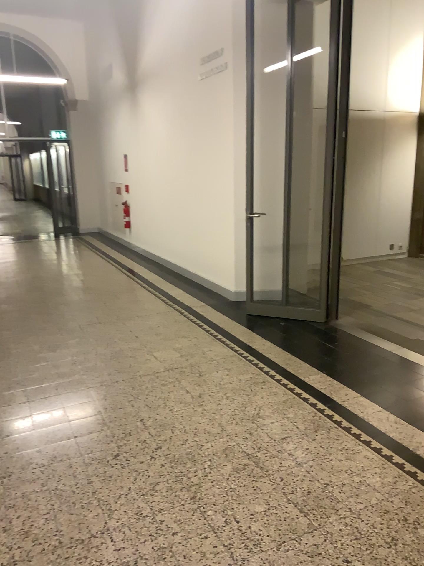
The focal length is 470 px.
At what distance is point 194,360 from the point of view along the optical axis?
3.77 meters

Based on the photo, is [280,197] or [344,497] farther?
[280,197]

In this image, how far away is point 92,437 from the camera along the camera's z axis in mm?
2711

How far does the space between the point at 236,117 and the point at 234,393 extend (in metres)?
2.72

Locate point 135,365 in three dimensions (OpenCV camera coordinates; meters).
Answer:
(-0.60, 0.69, 3.70)

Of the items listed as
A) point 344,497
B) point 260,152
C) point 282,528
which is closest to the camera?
point 282,528

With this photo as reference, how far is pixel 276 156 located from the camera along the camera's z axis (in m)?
4.45

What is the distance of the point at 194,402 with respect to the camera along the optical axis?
311 centimetres

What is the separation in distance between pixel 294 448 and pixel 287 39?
3.41m

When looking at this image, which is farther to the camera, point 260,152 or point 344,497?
point 260,152

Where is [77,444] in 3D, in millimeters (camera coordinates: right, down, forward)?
(-751, 941, 2646)

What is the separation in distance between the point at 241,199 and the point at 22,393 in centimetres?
266

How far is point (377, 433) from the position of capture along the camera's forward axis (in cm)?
269

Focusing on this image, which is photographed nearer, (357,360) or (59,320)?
(357,360)

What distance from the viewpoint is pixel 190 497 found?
2213 mm

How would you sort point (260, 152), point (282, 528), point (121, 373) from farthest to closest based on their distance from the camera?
point (260, 152)
point (121, 373)
point (282, 528)

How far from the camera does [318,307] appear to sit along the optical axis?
4.77m

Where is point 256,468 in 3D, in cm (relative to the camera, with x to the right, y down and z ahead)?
(23, 98, 241)

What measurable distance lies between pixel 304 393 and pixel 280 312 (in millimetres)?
1719

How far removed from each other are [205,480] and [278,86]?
3385 millimetres

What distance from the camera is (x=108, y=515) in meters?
2.11

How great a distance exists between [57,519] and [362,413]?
1831 millimetres

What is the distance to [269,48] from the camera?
4227 mm
